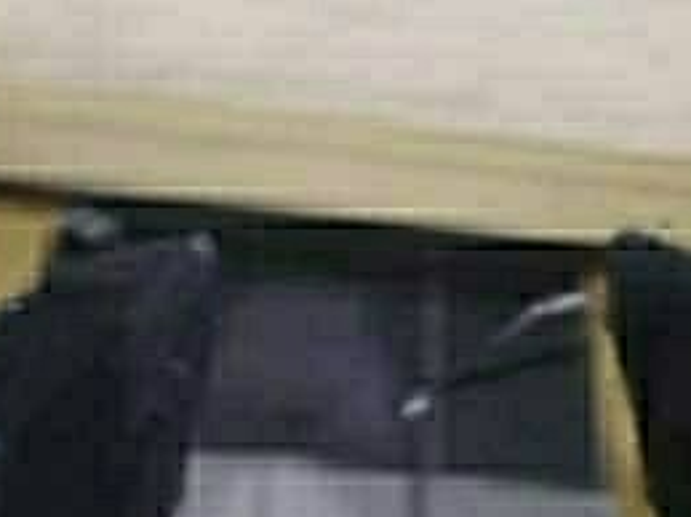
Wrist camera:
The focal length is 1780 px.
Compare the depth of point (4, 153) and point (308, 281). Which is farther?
point (308, 281)
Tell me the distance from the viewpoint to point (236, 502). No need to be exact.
1.43 metres
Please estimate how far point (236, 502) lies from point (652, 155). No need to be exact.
0.72 metres
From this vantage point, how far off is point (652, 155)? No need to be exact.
0.79 metres
